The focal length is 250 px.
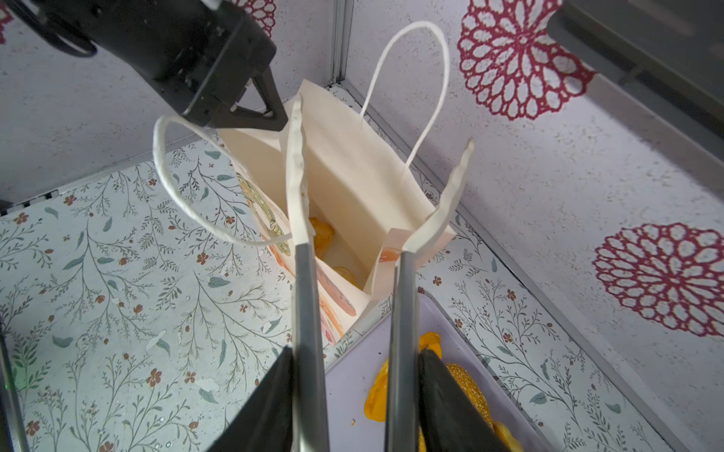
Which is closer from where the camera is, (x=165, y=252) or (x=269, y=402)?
(x=269, y=402)

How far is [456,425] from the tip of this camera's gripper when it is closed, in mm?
41

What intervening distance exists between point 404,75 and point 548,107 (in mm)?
288

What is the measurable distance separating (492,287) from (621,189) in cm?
23.4

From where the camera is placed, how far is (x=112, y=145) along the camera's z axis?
0.501 m

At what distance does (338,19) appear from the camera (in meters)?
0.593

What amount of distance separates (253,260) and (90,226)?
271 millimetres

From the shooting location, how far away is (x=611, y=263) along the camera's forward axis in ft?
1.324

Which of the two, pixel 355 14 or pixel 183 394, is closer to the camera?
pixel 183 394

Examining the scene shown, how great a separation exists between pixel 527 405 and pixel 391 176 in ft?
1.379

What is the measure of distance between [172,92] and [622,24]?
1.135ft

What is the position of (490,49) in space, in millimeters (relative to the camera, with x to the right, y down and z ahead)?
(206, -251, 397)

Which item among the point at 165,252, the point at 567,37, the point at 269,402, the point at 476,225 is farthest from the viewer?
the point at 476,225

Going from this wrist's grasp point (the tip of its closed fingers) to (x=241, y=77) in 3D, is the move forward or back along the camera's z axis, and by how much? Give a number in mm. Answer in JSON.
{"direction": "forward", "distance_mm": 60}

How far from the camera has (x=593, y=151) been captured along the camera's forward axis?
0.355m

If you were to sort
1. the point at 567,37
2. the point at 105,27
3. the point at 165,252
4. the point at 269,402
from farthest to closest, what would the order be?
the point at 165,252 → the point at 567,37 → the point at 105,27 → the point at 269,402

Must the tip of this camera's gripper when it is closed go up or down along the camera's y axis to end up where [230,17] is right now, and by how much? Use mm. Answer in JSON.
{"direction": "up", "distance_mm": 156}

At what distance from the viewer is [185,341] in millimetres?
371

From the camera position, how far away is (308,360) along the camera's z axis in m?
0.082

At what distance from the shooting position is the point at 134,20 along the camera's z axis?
0.123m

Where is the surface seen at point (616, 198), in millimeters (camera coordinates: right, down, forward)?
(366, -29, 360)

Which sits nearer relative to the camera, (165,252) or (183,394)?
(183,394)

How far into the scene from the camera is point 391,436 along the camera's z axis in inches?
2.83

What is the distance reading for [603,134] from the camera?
33.9 cm

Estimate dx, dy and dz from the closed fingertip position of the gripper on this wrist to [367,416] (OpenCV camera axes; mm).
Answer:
(11, 201, 253)

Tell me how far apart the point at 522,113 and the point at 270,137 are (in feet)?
1.276

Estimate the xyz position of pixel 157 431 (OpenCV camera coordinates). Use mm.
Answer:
(-260, 255, 325)
